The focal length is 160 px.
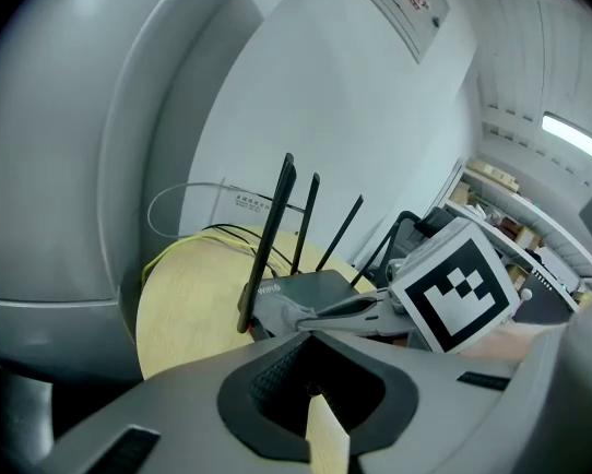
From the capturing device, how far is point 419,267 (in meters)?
0.078

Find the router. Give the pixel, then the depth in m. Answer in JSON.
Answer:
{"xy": [310, 289], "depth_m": 0.288}

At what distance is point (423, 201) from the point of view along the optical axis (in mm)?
1351

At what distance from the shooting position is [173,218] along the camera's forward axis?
1.463 feet

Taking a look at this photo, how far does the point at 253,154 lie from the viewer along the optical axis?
1.457ft

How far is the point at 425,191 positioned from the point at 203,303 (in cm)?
178.7

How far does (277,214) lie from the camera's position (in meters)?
0.143

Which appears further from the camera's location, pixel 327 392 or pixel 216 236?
pixel 216 236

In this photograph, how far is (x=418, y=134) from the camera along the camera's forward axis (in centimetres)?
62.7

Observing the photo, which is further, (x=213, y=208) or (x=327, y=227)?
(x=327, y=227)

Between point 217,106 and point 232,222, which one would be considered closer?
point 217,106

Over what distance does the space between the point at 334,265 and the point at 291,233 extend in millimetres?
194

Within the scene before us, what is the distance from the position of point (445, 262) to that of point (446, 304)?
0.024 metres

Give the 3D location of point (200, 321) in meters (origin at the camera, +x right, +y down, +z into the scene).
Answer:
(-0.131, 0.112, 0.194)

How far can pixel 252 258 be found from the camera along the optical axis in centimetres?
36.7

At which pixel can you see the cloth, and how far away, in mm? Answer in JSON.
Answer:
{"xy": [277, 318], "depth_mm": 188}

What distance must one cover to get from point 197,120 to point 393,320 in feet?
1.746

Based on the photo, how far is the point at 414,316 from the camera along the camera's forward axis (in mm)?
75

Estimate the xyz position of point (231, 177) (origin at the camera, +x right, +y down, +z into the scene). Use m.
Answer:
(-0.188, -0.172, 0.454)
